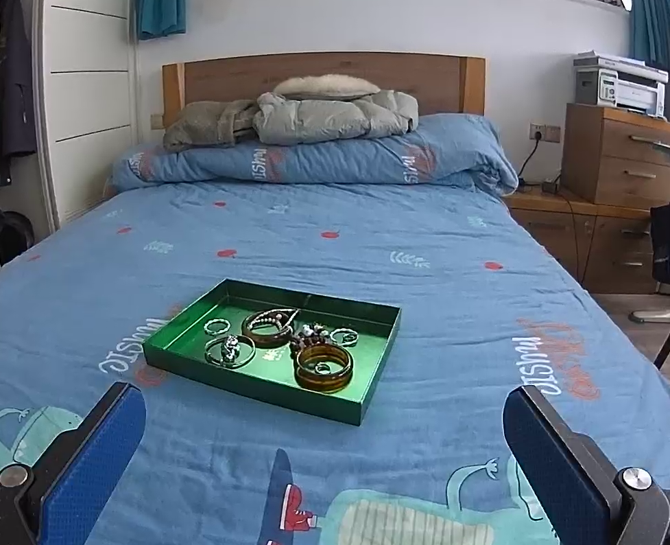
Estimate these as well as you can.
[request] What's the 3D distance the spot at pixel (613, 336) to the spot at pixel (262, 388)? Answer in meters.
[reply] 0.563 meters
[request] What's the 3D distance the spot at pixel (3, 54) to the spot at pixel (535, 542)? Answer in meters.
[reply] 1.973 meters
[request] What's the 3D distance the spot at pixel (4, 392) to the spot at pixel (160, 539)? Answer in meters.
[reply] 0.344 meters
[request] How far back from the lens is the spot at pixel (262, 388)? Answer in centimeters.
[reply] 46.4 centimeters
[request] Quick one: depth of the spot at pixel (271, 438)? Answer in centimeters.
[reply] 41.9 centimeters
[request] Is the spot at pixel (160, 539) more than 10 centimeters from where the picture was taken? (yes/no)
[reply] Yes
